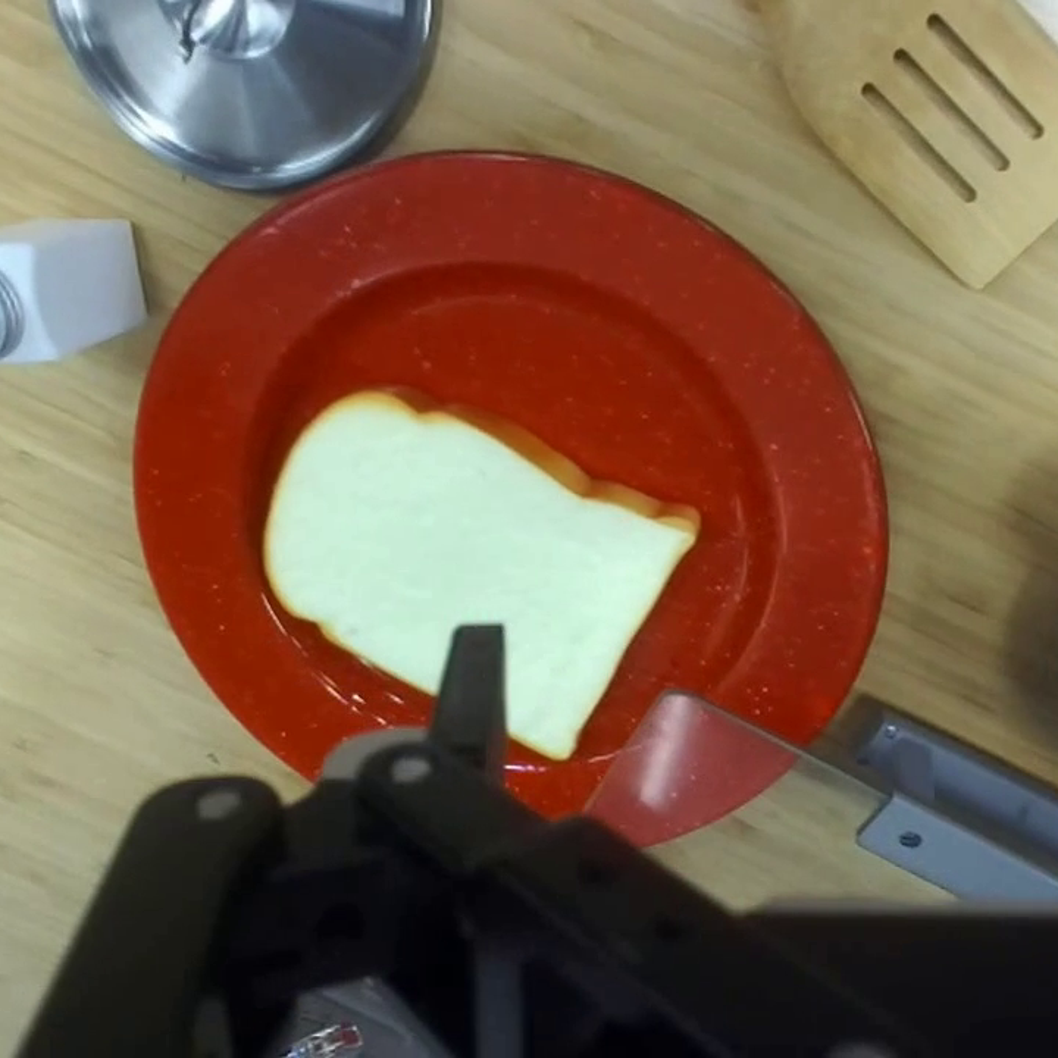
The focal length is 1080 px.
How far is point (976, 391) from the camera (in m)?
0.344
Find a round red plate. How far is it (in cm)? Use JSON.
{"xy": [491, 281], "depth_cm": 34.8}
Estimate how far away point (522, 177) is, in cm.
32.4
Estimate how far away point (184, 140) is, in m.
0.346
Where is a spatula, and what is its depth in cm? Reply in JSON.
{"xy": [948, 100], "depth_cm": 30.9}
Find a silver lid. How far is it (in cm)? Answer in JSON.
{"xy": [256, 85], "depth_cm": 33.5}
